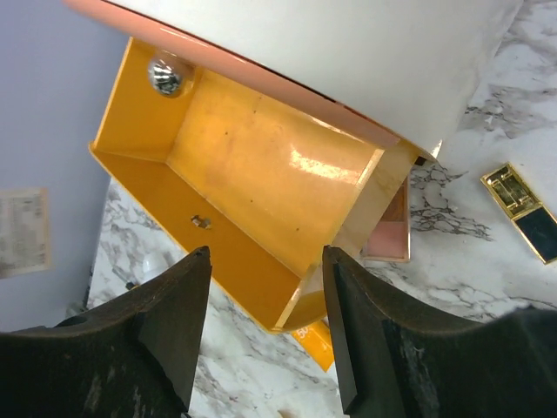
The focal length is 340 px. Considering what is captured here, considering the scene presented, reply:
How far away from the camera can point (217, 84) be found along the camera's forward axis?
302mm

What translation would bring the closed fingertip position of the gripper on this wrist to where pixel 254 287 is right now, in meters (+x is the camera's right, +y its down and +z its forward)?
(-0.011, 0.028, 0.065)

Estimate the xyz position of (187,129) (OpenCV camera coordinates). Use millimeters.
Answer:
(-88, -77, 321)

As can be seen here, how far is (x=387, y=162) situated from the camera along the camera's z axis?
0.16 metres

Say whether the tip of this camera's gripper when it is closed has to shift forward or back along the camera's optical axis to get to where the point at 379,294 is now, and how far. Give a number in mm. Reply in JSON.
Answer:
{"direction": "back", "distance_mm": 57}

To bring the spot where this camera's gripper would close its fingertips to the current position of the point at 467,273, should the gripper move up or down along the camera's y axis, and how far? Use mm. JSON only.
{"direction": "down", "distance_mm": 32}

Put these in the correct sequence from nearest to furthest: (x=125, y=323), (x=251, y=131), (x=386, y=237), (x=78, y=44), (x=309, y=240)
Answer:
(x=125, y=323)
(x=309, y=240)
(x=251, y=131)
(x=386, y=237)
(x=78, y=44)

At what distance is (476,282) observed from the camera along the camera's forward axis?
0.913 ft

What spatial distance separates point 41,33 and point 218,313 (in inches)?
18.49

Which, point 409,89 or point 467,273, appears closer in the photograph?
point 409,89

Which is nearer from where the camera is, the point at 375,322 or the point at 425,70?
the point at 375,322

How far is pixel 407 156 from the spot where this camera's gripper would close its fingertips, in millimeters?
93

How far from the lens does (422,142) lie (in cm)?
15.6

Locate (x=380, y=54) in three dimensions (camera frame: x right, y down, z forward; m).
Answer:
(0.036, -0.056, 0.121)

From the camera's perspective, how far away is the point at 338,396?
347 mm

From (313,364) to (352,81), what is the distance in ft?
1.06

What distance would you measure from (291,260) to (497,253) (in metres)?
0.17

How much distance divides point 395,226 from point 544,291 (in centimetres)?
11.9

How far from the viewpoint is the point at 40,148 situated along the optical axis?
535 mm

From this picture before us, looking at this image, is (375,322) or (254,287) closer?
(375,322)

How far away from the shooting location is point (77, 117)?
0.56m

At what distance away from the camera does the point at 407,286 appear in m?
0.31

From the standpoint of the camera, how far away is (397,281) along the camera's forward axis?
1.032 ft

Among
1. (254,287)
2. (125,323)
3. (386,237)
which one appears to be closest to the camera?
(125,323)

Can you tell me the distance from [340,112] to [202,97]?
0.22 metres

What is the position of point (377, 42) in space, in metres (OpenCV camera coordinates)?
(0.034, -0.059, 0.119)

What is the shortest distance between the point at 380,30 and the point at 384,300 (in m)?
0.09
